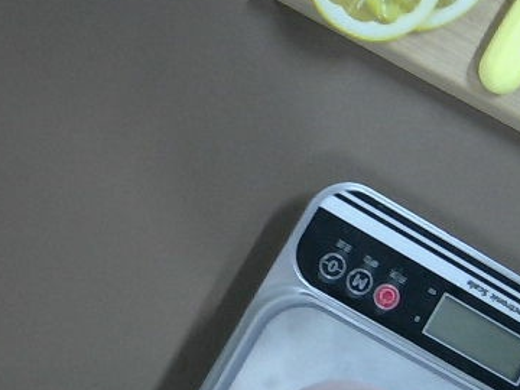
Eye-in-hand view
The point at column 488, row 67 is 1 in above the table.
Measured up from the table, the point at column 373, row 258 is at 1 in.
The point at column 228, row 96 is 0 in above the table.
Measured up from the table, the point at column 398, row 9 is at 1 in.
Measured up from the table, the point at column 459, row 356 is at 1 in.
